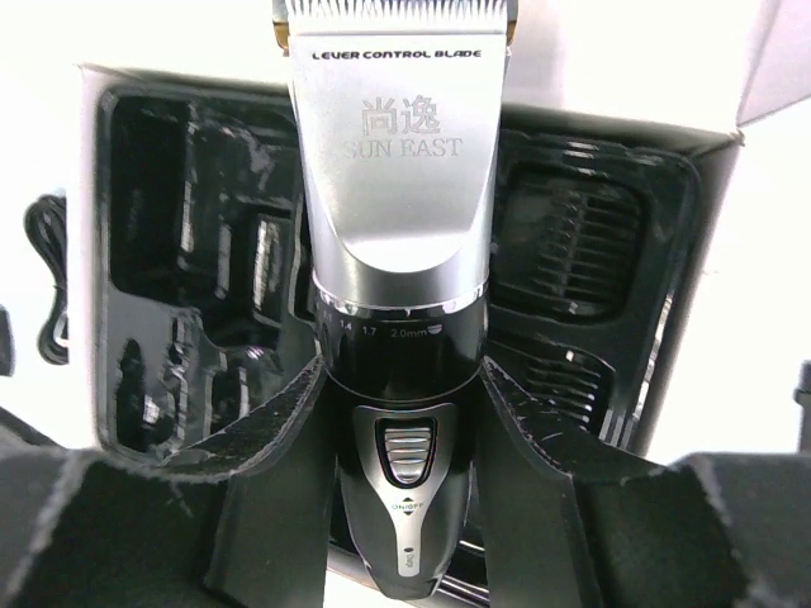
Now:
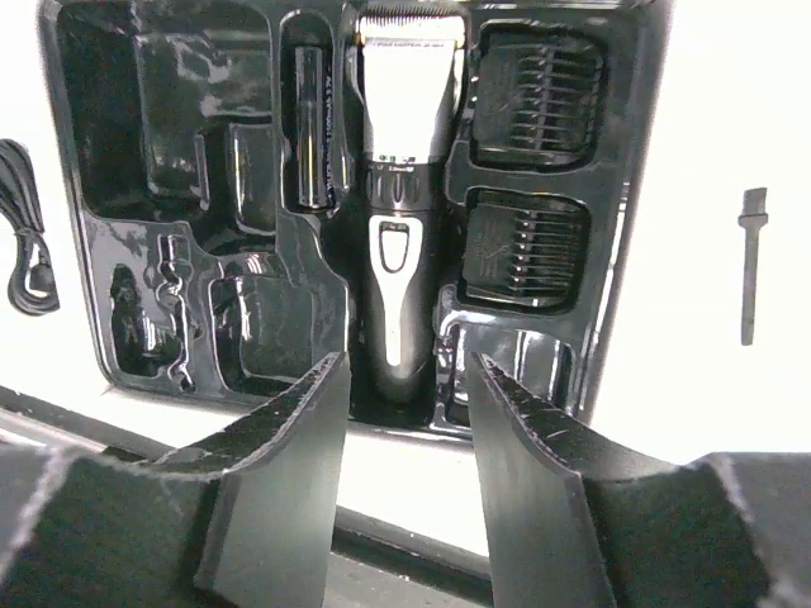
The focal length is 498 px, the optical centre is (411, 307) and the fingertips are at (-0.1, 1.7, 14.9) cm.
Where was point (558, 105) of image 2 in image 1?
[588, 254]
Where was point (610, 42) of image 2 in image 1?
[650, 197]
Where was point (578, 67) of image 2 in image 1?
[614, 217]
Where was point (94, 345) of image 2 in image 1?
[93, 412]
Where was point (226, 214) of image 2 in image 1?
[241, 303]
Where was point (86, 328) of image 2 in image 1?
[88, 395]
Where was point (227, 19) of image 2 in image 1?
[269, 120]
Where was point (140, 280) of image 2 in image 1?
[146, 357]
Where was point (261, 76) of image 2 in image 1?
[295, 171]
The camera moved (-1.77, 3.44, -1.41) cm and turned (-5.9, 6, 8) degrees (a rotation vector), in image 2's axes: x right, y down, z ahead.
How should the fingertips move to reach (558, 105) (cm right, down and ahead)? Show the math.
Match in image 1: (588, 254)
Lens distortion: small
Corrected for the turn = (588, 254) rotated by (5.9, -6, -8) degrees = (522, 183)
Shift in y = 183 - 105 = 78 px
Pixels from centre = 183 - 307 = -124 px
Depth = (focal length * move down - pixels from centre * move ahead) / shift = (498 * 3.44 - (-124) * (-1.41)) / 78 = (1713.12 - 174.84) / 78 = 1538.28 / 78 = 19.7 cm
Right of the camera = (x - centre x) * depth / focal length = (558 - 411) * 19.7 / 498 = 5.8 cm
Down from the camera = (y - centre y) * depth / focal length = (105 - 307) * 19.7 / 498 = -8.0 cm
From the fingertips = (right, down, depth) - fingertips = (5.8, -8.0, 19.7) - (-0.1, 1.7, 14.9) = (5.9, -9.7, 4.8) cm
Between the fingers? no
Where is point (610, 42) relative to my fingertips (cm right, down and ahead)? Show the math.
Match in image 1: (650, 197)
Lens distortion: small
Corrected for the turn = (650, 197) rotated by (5.9, -6, -8) degrees = (574, 119)
Shift in y = 119 - 42 = 77 px
Pixels from centre = 119 - 307 = -188 px
Depth = (focal length * move down - pixels from centre * move ahead) / shift = (498 * 3.44 - (-188) * (-1.41)) / 77 = (1713.12 - 265.08) / 77 = 1448.04 / 77 = 18.8 cm
Right of the camera: about 7.6 cm
Down from the camera: about -10.2 cm
From the fingertips = (right, down, depth) - fingertips = (7.6, -10.2, 18.8) - (-0.1, 1.7, 14.9) = (7.7, -11.9, 3.9) cm
Between the fingers? no
